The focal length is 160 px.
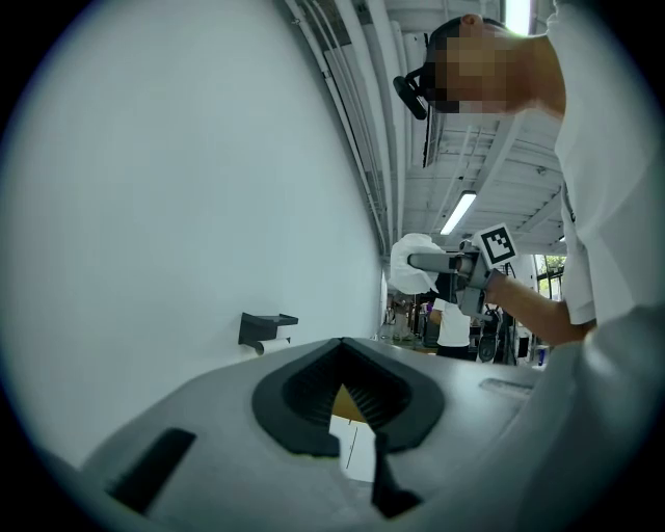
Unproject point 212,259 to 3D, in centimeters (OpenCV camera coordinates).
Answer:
(-30.5, -1.4, 32.9)

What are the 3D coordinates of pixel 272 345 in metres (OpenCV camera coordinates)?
(-0.181, 0.231, 0.402)

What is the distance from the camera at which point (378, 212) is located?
250.0 cm

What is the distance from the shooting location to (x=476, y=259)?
0.674 feet

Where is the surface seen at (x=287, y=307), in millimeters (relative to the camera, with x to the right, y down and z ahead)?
(-201, 175, 622)

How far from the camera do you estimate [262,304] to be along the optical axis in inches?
19.19

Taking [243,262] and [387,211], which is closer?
[243,262]

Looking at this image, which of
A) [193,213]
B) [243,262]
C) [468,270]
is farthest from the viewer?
[243,262]

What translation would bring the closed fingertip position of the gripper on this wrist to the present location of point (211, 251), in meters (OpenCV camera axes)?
(-0.314, -0.085, 0.216)

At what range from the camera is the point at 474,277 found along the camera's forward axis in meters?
0.203

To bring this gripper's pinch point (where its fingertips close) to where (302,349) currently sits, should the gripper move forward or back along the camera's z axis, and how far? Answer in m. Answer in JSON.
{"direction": "back", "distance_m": 0.019}

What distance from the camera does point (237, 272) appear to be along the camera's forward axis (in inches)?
15.74

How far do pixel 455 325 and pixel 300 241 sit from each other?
166.7cm

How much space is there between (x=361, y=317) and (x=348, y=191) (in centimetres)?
157.4

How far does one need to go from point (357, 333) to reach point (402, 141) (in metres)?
2.144

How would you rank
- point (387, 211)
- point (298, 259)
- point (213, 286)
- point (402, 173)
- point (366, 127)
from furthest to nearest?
point (387, 211), point (402, 173), point (366, 127), point (298, 259), point (213, 286)

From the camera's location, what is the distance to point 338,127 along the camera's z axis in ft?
3.673

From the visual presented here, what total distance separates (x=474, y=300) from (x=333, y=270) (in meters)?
0.913

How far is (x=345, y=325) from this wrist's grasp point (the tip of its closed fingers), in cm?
140.7

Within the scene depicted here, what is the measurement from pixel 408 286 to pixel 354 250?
1.388 metres

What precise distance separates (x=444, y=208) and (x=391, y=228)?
105.2 centimetres

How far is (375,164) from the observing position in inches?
60.93

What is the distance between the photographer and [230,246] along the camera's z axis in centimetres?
37.7

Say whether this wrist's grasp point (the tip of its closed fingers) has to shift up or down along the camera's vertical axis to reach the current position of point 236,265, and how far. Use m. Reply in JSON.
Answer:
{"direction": "up", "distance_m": 0.052}

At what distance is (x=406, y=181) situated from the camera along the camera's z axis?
2051mm

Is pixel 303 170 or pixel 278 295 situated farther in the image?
pixel 303 170

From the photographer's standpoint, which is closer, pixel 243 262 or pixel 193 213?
pixel 193 213
